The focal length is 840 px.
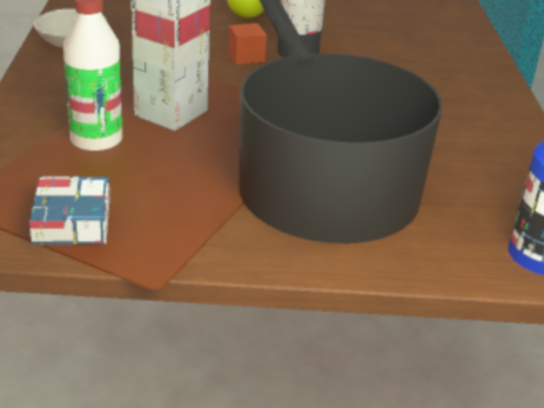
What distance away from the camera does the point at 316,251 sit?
0.84 metres

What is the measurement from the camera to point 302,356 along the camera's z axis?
1647 mm

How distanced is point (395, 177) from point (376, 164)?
31mm

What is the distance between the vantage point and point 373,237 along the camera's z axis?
0.85 meters

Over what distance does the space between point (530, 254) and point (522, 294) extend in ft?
0.14

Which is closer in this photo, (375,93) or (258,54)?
(375,93)

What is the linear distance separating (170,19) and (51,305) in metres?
0.94

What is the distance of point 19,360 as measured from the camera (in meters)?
1.57

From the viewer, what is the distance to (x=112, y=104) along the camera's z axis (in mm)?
944

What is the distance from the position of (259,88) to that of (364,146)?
181 mm

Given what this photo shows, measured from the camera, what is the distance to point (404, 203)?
0.85 m

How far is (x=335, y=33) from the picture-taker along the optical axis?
50.97 inches

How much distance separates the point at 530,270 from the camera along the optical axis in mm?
836

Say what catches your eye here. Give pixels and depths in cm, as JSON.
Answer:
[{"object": "box", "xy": [70, 211], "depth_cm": 80.9}, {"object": "cube", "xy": [247, 43], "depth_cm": 117.2}]

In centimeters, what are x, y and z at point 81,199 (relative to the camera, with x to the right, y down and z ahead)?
(-19.0, -0.5, 82.8)

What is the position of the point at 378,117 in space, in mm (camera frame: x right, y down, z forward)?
(118, -97, 965)

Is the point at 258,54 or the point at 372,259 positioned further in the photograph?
the point at 258,54

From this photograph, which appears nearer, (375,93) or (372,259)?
(372,259)
